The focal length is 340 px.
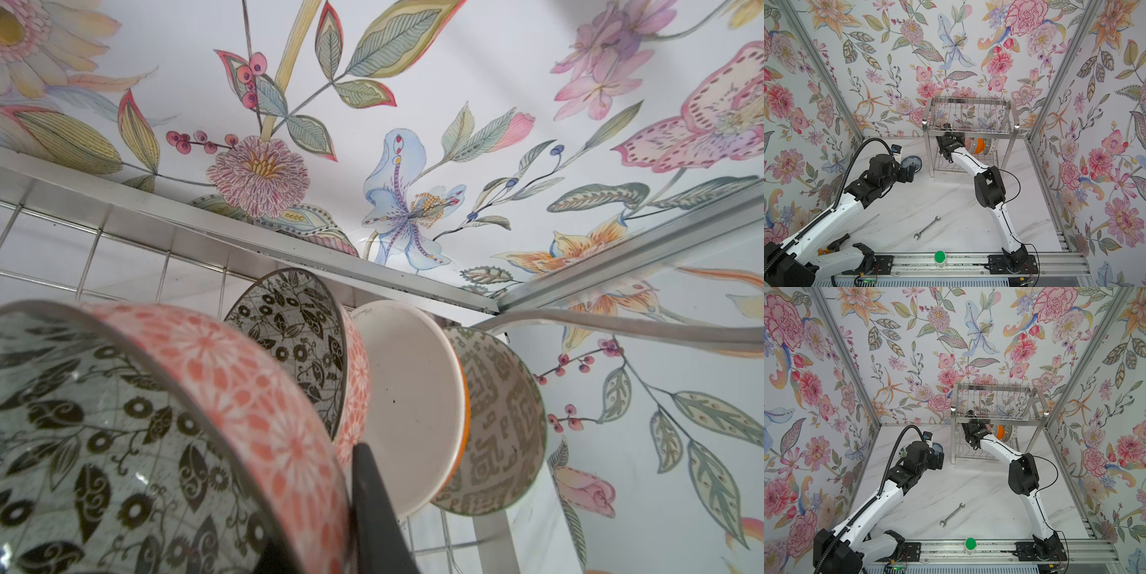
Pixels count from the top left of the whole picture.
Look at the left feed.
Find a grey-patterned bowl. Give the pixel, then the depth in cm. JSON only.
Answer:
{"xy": [499, 423], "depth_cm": 28.0}

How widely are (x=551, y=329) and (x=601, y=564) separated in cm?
28.5

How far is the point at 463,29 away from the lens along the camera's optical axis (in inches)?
9.21

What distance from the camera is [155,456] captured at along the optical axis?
101 mm

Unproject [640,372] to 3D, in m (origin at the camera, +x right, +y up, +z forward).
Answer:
(0.332, -0.103, 0.503)

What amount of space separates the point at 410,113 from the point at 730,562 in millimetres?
542

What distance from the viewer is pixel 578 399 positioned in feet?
1.788

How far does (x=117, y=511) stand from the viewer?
9.5cm

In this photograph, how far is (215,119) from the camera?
0.235 metres

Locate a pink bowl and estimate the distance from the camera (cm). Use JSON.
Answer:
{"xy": [123, 455], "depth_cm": 9.8}

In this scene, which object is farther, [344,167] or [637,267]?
[637,267]

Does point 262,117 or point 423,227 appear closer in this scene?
point 262,117

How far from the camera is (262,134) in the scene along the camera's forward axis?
256 mm

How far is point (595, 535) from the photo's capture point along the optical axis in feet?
1.654

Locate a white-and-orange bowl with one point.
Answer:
(410, 402)

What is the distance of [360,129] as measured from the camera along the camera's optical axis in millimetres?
281

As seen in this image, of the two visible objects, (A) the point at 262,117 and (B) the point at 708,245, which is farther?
(B) the point at 708,245

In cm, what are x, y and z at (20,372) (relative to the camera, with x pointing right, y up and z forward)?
(-9.2, -2.0, 7.3)

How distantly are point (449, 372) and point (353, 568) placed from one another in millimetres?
135
